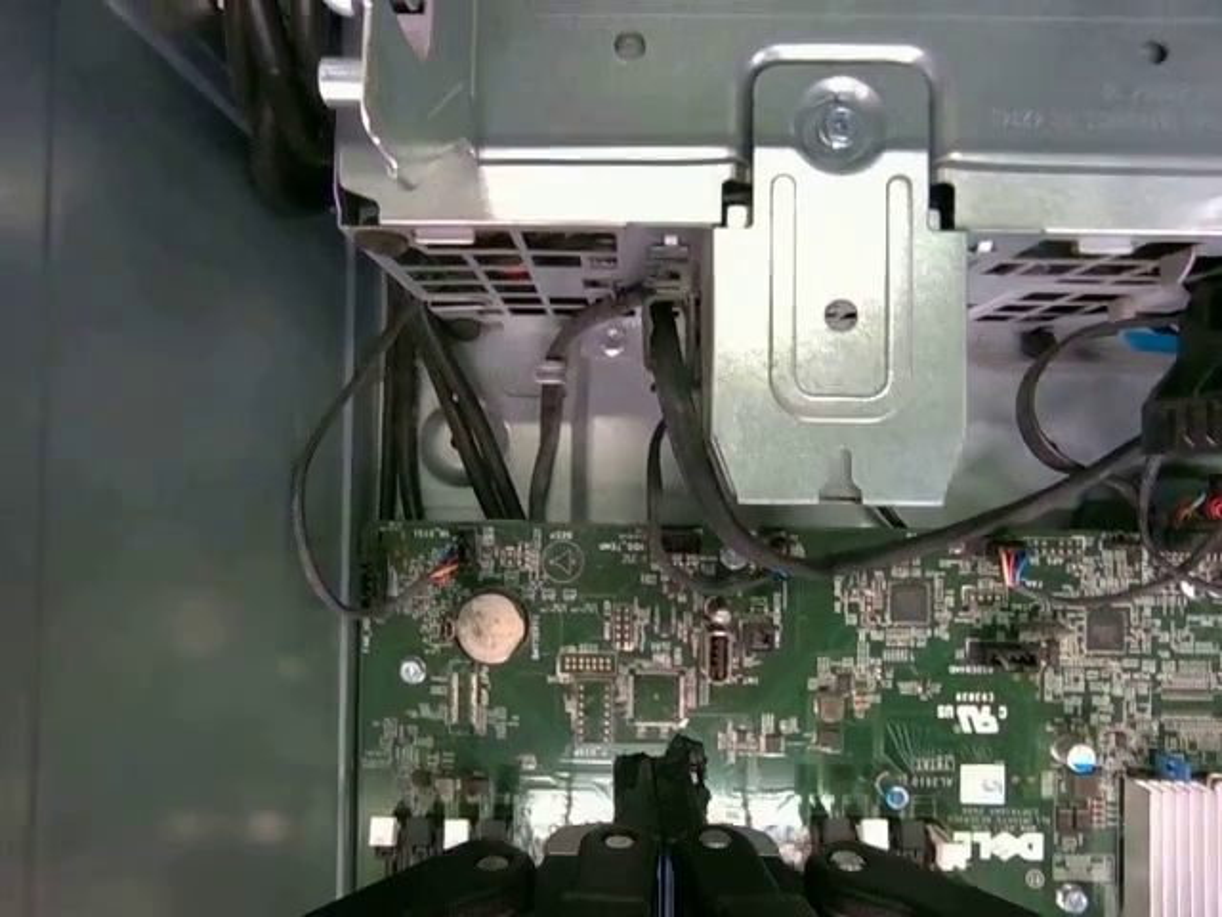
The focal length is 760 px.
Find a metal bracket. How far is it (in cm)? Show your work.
Location: (837, 316)
Edge pixels: (837, 46), (837, 482)
Span in the image = 482 - 46 = 436 px
Physical span: about 8.4 cm
Depth = focal length * physical span / span in the image = 760 * 8.4 / 436 = 14.6 cm
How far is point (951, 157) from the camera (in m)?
0.144
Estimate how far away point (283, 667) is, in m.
0.185
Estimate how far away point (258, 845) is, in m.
0.173
